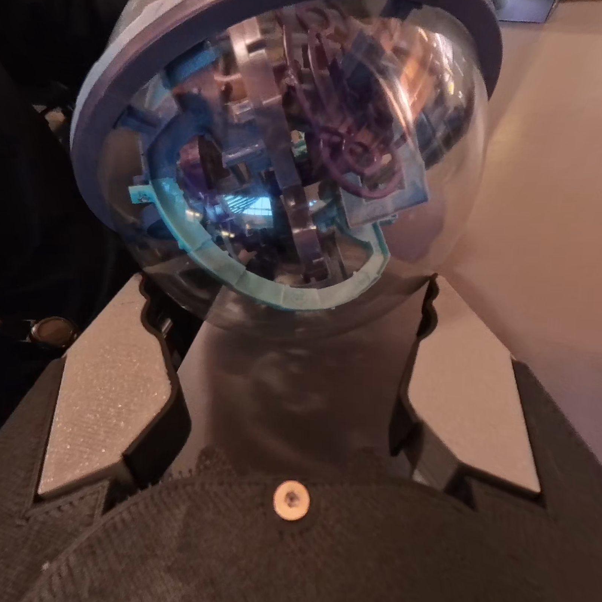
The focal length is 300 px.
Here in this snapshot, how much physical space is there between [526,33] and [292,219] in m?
0.493

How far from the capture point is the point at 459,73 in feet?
0.265

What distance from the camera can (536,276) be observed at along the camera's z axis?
195 millimetres

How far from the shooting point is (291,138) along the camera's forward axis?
0.250 feet

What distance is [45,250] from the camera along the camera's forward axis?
0.801 feet

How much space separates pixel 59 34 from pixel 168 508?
0.432 metres

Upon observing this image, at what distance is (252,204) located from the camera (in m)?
0.084

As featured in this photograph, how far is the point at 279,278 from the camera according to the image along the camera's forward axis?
0.094 metres

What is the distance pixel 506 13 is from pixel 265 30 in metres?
0.506

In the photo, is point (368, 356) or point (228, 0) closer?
point (228, 0)

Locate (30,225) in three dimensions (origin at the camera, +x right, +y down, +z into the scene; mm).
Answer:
(-224, -63, 238)

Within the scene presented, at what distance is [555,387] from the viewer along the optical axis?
0.161 m

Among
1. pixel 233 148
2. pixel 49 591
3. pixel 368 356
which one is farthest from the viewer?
pixel 368 356

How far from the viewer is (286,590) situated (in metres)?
0.042

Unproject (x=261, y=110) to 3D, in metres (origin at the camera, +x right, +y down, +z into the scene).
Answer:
(-0.010, -0.047, 0.072)

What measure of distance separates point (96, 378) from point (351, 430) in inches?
4.86

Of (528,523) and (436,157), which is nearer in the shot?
(528,523)

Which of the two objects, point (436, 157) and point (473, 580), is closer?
point (473, 580)

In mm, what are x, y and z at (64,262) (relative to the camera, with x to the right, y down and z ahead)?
(-208, -35, 254)

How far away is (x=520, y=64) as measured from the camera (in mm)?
328

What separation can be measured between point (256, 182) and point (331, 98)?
0.028 metres

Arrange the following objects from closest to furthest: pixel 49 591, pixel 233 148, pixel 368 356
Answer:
pixel 49 591 < pixel 233 148 < pixel 368 356

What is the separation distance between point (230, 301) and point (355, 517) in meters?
0.075
